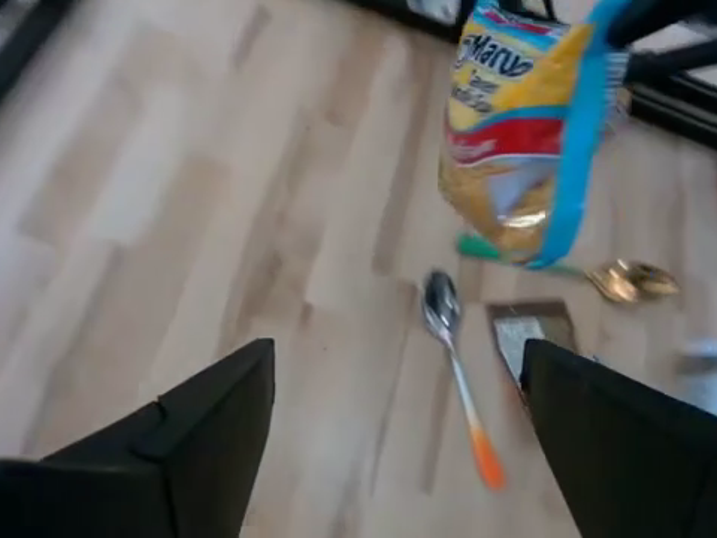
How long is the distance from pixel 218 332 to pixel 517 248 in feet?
0.749

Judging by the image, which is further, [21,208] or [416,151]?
[416,151]

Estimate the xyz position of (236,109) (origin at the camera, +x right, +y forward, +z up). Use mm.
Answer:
(-107, 428, 140)

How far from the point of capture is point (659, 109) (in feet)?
1.747

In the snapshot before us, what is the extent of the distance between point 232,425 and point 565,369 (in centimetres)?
6.0

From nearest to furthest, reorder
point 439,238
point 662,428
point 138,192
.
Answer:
point 662,428 → point 138,192 → point 439,238

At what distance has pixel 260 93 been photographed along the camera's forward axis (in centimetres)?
44.0

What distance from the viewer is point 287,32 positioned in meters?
0.472

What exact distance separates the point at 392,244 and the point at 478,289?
0.085m

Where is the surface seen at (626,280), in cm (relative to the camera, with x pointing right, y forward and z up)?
(24.3, 43.6, -1.0)

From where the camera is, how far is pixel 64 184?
1.211ft

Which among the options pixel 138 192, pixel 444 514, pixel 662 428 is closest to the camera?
pixel 662 428

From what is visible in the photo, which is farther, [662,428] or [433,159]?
[433,159]

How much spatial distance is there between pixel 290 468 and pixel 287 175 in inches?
9.22

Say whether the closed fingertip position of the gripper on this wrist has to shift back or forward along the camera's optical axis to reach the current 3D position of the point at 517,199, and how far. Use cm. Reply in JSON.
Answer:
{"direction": "forward", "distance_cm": 11.2}

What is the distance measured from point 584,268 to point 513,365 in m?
0.129

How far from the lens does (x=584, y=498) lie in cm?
8.3

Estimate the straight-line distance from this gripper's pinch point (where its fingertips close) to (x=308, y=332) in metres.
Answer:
0.269

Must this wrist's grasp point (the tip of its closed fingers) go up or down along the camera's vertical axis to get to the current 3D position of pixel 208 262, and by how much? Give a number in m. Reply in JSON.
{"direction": "up", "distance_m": 0.025}

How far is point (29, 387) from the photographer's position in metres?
0.317

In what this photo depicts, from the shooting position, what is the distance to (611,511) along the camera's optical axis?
7.6 cm

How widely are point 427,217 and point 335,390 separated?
0.572ft

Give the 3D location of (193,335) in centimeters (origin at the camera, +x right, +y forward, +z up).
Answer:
(-12.0, 35.2, -4.9)

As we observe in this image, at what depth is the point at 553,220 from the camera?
21.2 centimetres

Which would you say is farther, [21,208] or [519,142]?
[21,208]

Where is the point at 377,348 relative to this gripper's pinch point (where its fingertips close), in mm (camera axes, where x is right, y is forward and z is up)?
(5, 271, -43)

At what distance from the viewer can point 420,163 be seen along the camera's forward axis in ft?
1.486
